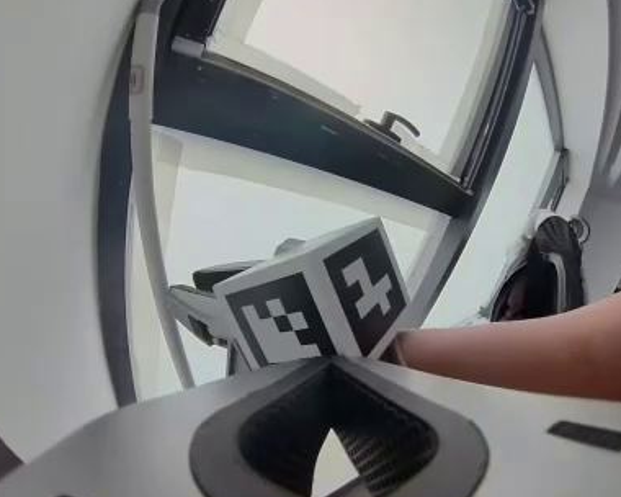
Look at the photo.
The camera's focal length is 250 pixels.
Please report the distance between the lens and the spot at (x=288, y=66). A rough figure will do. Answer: 14 inches
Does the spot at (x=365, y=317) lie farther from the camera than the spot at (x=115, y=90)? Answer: No
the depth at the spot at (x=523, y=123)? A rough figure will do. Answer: 35 inches
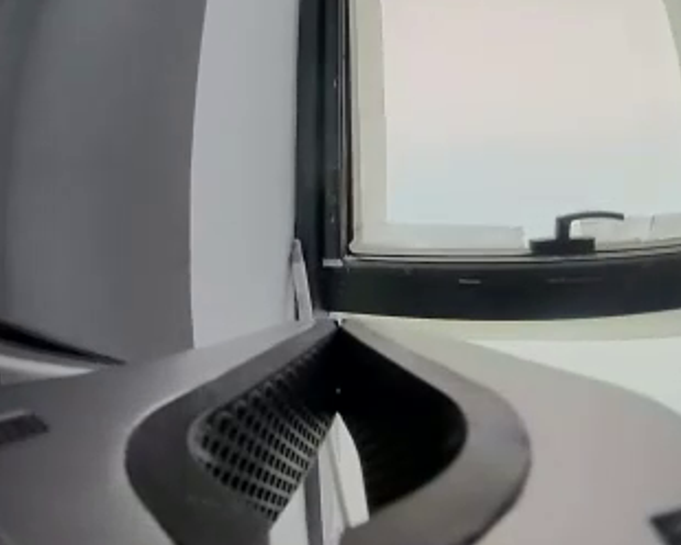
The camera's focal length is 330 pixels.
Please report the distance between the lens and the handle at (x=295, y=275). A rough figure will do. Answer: 23 inches
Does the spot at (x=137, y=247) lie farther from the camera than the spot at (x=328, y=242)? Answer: No
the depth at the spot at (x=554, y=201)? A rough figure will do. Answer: 21 inches
